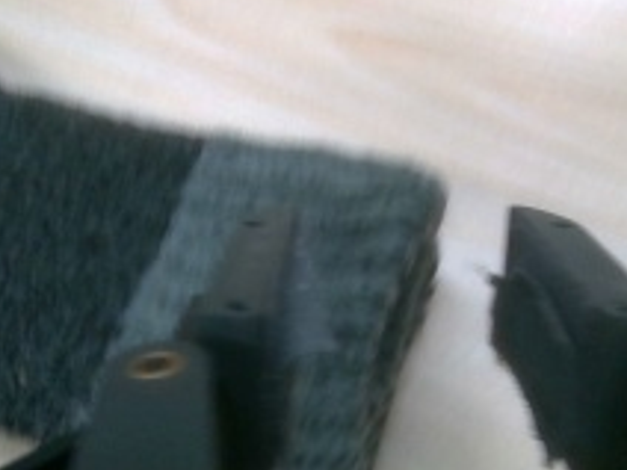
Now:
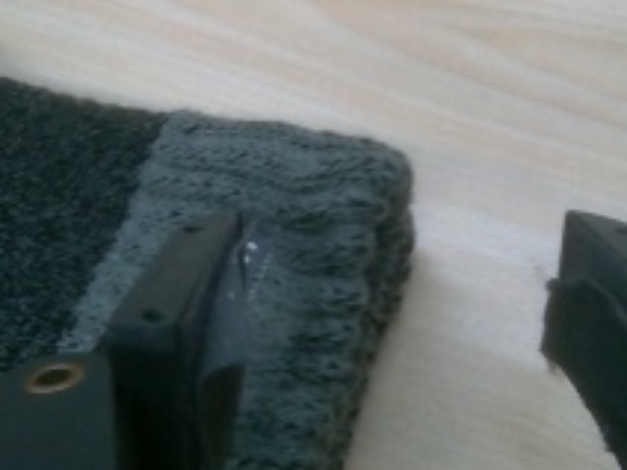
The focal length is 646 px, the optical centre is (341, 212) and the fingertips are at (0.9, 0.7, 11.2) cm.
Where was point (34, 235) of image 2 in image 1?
[75, 248]
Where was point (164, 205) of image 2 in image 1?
[206, 223]
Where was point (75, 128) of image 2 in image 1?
[115, 147]
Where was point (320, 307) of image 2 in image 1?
[360, 314]
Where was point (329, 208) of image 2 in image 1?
[373, 225]
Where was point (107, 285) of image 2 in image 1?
[152, 299]
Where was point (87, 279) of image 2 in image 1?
[131, 292]
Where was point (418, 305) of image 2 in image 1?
[439, 326]
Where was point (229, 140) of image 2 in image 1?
[270, 164]
